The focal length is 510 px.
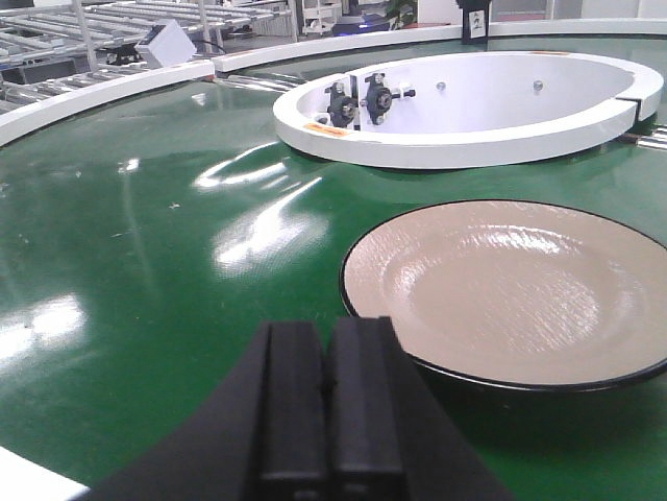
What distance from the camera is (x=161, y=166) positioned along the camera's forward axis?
2.430 ft

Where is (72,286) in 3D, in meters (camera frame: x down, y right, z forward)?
(0.051, -0.222, 0.455)

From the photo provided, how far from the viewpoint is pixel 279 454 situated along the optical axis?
3.24 inches

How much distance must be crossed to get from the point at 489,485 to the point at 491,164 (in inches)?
22.30

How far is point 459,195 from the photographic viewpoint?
0.55 m

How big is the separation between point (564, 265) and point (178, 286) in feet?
0.99

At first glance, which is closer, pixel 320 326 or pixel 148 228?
pixel 320 326

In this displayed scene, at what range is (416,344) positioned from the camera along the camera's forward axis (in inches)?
12.06

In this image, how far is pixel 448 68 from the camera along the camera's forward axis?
1.12m

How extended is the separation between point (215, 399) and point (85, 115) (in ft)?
3.76

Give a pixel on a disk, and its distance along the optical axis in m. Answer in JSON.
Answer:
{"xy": [511, 287], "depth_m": 0.356}

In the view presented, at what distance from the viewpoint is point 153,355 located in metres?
0.36

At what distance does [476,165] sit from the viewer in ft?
1.97

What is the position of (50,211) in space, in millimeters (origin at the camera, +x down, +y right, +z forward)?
(-21, -329, 622)

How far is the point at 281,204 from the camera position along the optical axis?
576 mm

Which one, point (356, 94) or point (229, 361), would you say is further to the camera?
point (356, 94)

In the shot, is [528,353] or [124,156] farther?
[124,156]

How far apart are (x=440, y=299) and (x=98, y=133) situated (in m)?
0.80
